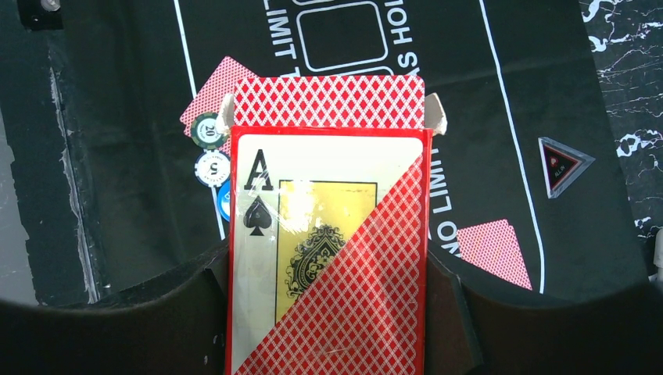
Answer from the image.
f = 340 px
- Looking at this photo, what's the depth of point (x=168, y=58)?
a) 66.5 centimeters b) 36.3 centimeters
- b
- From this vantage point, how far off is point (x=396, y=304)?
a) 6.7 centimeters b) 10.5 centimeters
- b
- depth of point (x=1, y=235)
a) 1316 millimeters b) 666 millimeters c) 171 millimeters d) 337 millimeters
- d
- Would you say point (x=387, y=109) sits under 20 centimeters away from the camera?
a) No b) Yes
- b
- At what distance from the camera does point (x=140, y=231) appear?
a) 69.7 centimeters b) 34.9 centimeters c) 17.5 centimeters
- b
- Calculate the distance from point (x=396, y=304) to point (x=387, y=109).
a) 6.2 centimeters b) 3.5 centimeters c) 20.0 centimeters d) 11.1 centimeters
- a
